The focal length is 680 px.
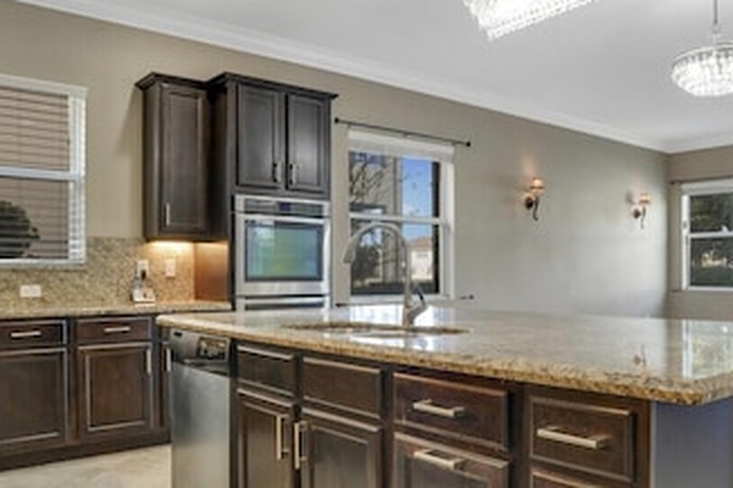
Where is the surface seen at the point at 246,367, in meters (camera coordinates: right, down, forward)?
(-0.44, 0.47, 2.58)

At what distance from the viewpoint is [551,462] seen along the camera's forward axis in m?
1.47

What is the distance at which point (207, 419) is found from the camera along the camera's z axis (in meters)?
2.84

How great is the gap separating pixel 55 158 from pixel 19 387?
4.97ft

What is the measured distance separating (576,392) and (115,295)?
12.8 ft

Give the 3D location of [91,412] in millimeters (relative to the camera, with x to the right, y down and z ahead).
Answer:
(-1607, 1006, 4118)

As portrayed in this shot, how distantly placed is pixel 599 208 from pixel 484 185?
2028mm

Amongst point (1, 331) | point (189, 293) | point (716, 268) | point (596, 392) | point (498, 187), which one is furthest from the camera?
point (716, 268)

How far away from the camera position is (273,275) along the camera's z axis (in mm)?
4796

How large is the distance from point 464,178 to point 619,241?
9.31 ft

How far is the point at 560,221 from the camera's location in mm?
7652

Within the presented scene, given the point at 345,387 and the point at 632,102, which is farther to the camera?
the point at 632,102

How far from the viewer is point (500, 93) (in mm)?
6878

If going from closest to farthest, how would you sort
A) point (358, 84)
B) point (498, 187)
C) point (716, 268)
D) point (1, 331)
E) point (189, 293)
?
point (1, 331) → point (189, 293) → point (358, 84) → point (498, 187) → point (716, 268)

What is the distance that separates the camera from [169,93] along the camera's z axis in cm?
473

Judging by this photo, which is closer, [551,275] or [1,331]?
[1,331]

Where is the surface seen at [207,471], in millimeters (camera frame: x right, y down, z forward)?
(-648, 949, 2842)

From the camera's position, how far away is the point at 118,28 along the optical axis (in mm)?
4826

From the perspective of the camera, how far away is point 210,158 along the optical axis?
486 centimetres

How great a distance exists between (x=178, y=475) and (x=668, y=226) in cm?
802

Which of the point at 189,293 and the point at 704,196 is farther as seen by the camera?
the point at 704,196

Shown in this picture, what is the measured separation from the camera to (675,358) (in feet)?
4.93

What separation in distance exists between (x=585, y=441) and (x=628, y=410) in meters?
0.12
